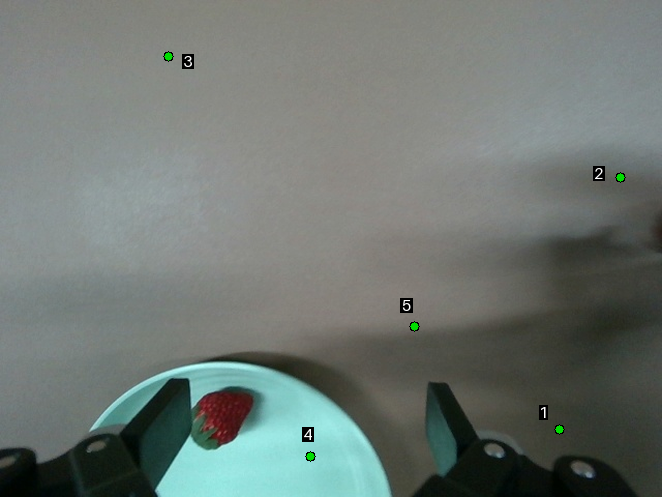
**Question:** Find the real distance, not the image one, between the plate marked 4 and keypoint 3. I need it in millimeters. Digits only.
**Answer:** 267

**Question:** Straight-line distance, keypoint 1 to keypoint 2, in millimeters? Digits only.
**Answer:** 161

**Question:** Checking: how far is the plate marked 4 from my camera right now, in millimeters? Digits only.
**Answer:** 254

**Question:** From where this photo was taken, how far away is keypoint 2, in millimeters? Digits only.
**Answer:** 240

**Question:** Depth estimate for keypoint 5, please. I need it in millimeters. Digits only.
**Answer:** 252

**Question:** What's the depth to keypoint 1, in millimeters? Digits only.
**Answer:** 252

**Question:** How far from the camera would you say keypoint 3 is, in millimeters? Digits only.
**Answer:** 247

